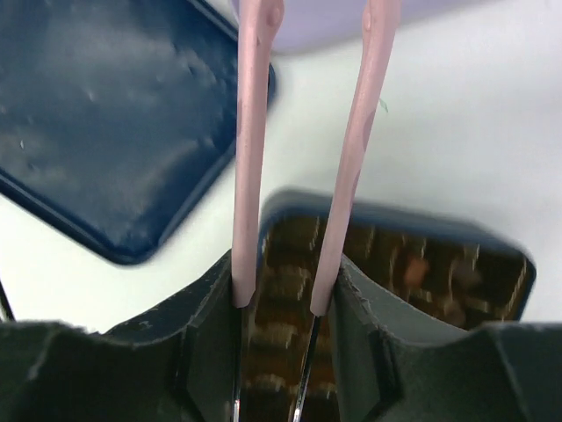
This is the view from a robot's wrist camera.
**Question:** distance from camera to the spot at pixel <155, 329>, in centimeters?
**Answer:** approximately 7.2 centimeters

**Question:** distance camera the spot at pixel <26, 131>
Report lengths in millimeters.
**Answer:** approximately 264 millimeters

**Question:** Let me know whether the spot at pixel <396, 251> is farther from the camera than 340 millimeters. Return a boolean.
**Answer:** false

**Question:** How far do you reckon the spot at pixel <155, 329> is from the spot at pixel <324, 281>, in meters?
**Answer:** approximately 0.058 meters

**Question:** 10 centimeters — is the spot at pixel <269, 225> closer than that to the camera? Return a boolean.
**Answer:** false

